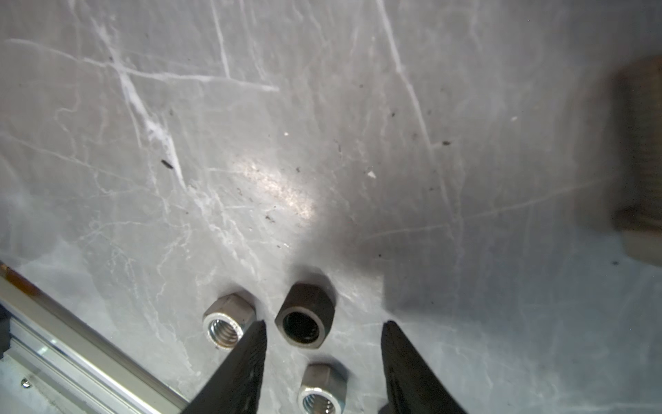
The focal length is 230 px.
Find: distance between gripper tips and the black nut at (304, 319).
Answer: 16 millimetres
How far forward until the jaws are level with the silver nut at (228, 318)?
Answer: 16 millimetres
Gripper needs to go left or right to reach the silver nut at (228, 318)?
Answer: Left
